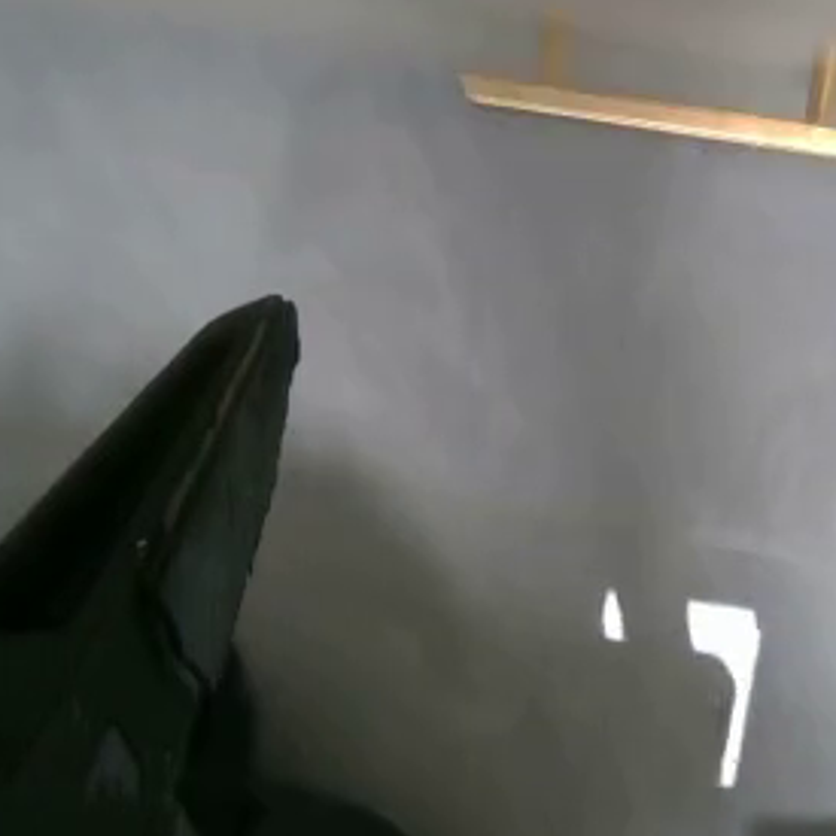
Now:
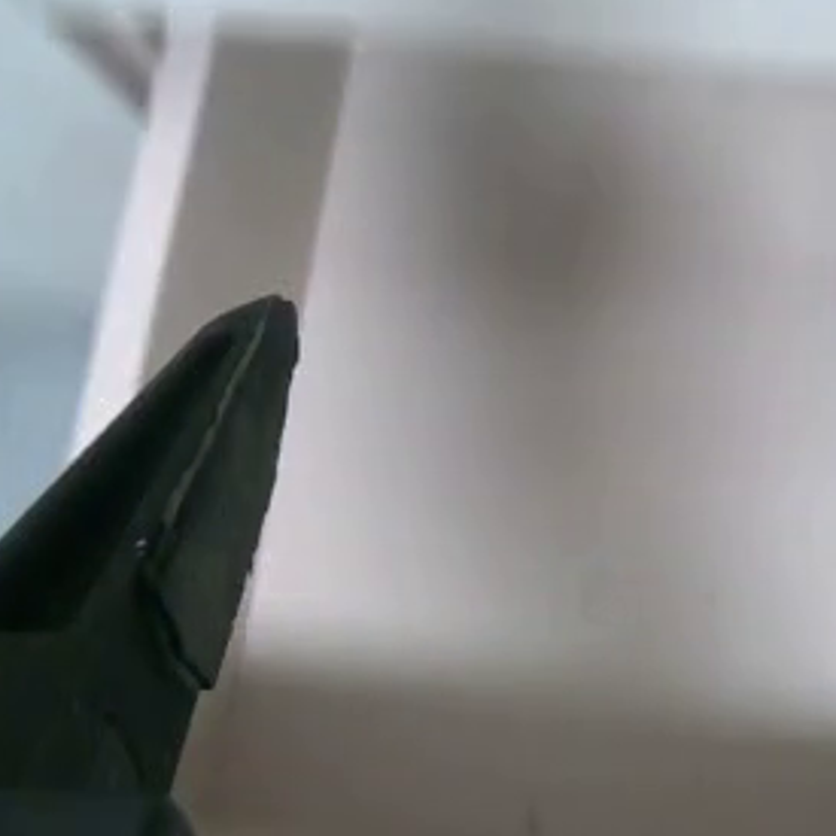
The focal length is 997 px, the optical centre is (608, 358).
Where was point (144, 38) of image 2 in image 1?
out of view
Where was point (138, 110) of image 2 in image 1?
out of view
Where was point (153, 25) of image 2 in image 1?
out of view
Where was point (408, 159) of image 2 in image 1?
out of view
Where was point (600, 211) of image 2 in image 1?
out of view
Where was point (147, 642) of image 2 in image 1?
on the gripper
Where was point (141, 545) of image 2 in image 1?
on the gripper
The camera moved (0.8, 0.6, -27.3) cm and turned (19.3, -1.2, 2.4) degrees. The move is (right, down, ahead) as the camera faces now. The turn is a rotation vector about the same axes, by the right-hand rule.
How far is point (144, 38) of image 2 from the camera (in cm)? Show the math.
Match in image 1: out of view, so can't triangulate
Depth by eye ≈ 32.6 cm
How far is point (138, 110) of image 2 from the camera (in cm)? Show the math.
Match in image 1: out of view, so can't triangulate
Depth by eye ≈ 37.7 cm
